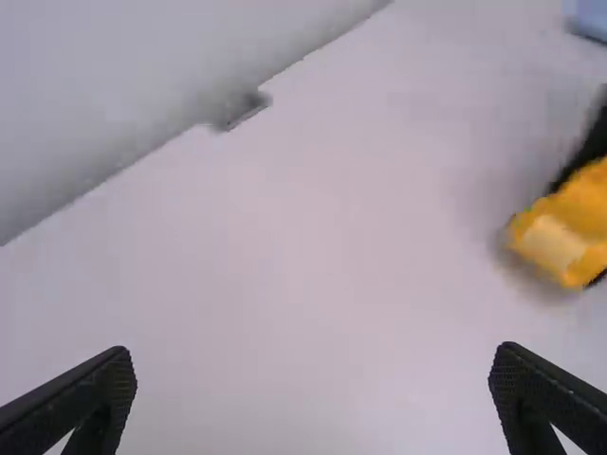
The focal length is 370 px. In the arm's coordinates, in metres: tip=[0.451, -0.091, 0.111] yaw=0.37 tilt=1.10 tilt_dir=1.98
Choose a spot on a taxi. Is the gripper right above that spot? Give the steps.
Taxi: pixel (561, 232)
Spot straight below the gripper: (330, 441)
Error right in the image ≈ 0.144 m
Error up in the image ≈ 0.103 m
Image right, in the arm's axes = (cos(yaw), sin(yaw)) = (cos(0.37), sin(0.37)) = (0.932, 0.362)
Image up, in the arm's axes = (-sin(yaw), cos(yaw)) = (-0.362, 0.932)
Move = error right * image right + error up * image up = 0.144 * (0.932, 0.362) + 0.103 * (-0.362, 0.932) = (0.097, 0.148) m
New position = tip + move = (0.451, -0.091) + (0.097, 0.148) = (0.548, 0.057) m
Distance to move = sqrt(0.097^2 + 0.148^2) = 0.177 m
Lined up (within 0.02 m)? 0.177 >= 0.02, so no
